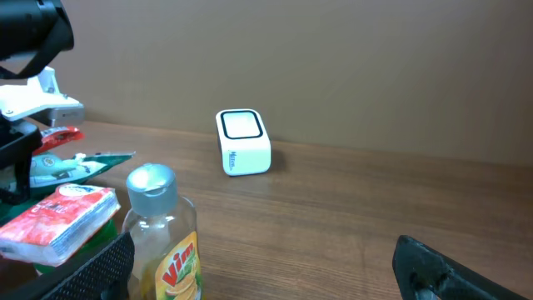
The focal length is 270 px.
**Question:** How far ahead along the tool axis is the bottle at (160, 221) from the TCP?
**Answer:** 0.076m

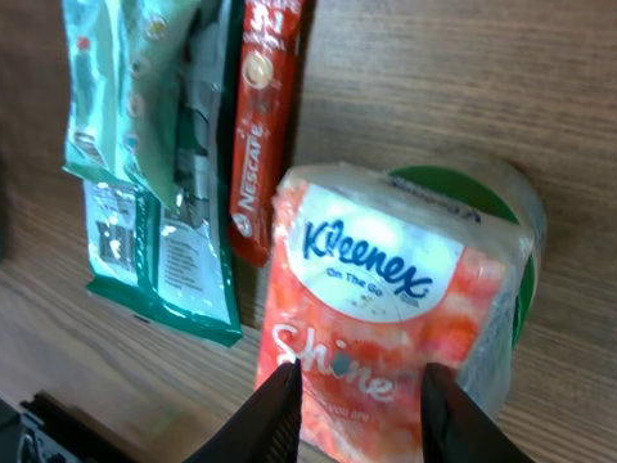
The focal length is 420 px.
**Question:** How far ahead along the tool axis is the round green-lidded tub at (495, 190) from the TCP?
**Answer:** 0.044m

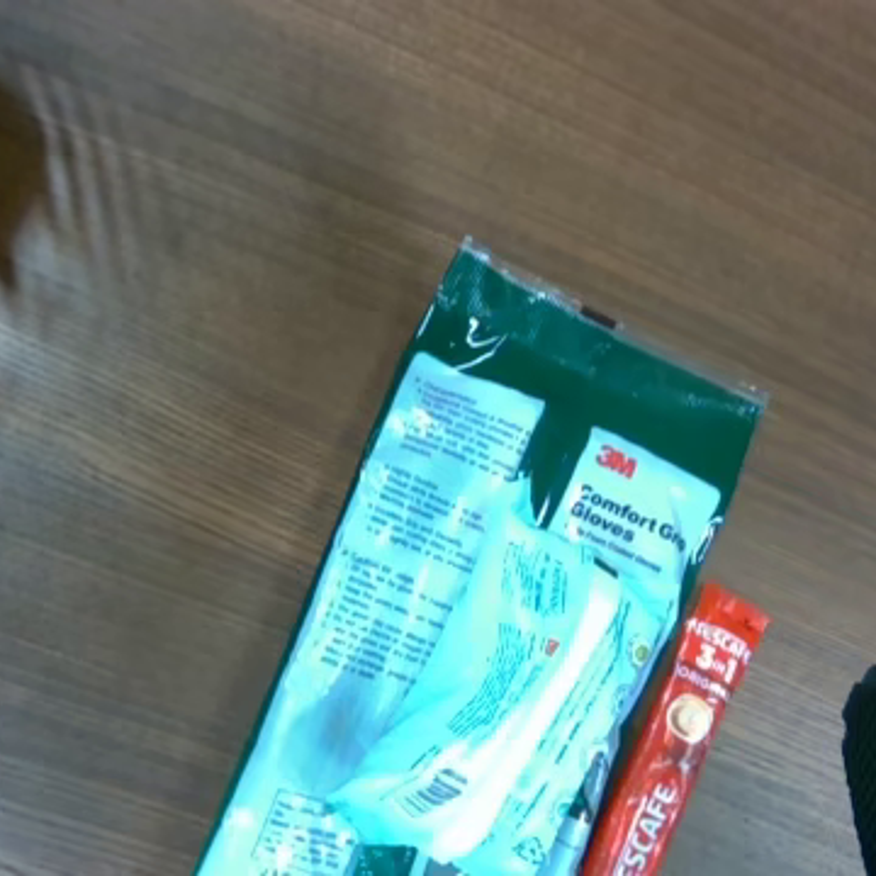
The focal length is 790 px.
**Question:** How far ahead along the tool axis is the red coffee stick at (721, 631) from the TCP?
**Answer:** 0.169m

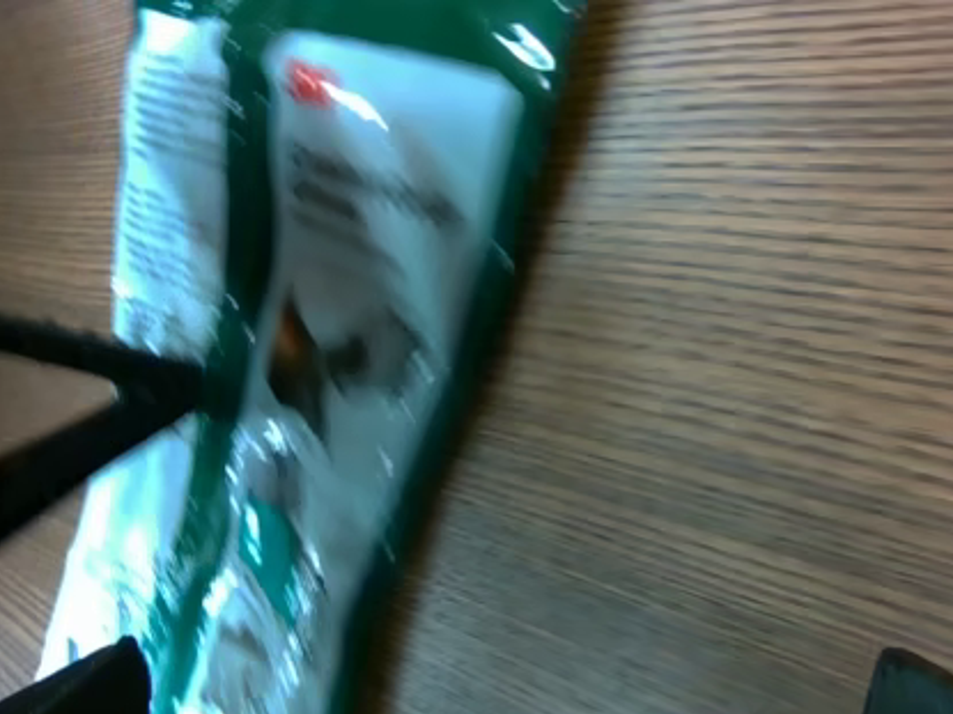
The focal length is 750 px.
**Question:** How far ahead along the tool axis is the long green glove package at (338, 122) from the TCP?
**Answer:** 0.105m

